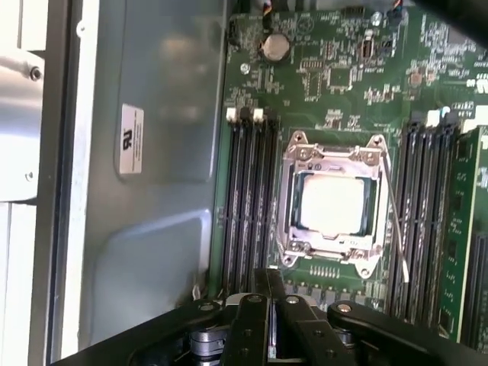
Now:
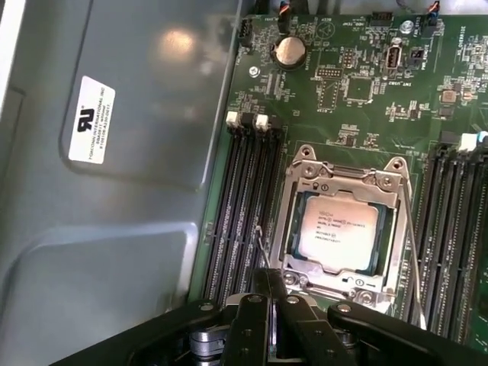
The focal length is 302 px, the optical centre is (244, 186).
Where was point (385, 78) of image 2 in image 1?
[361, 66]
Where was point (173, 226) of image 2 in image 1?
[190, 214]
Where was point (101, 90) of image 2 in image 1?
[135, 112]
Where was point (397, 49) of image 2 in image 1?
[370, 41]
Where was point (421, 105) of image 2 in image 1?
[393, 88]
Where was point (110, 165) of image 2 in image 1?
[146, 172]
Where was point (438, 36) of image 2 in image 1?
[403, 25]
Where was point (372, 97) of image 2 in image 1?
[351, 83]
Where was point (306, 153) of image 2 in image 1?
[299, 138]
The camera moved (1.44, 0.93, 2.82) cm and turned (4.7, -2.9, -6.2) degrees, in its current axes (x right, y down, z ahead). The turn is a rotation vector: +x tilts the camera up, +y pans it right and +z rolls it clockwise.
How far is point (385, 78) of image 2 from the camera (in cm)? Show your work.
Match in image 1: (361, 66)
Lens distortion: small
Without the rotation = (361, 66) rotated by (-4.7, 2.9, 6.2) degrees = (386, 105)
Disparity in y = 105 - 78 = 27 px
Pixels from centre = 105 - 186 = -81 px
Depth = (focal length * move down - pixels from centre * move ahead) / disparity = (302 * 0.93 - (-81) * 2.82) / 27 = (280.86 - (-228.42)) / 27 = 509.28 / 27 = 18.9 cm
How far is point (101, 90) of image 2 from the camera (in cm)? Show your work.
Match in image 1: (135, 112)
Lens distortion: small
Without the rotation = (135, 112) rotated by (-4.7, 2.9, 6.2) degrees = (161, 129)
Disparity in x = 161 - 101 = 60 px
Pixels from centre = 161 - 244 = -83 px
Depth = (focal length * move right - pixels from centre * move ahead) / disparity = (302 * 1.44 - (-83) * 2.82) / 60 = (434.88 - (-234.06)) / 60 = 668.94 / 60 = 11.1 cm
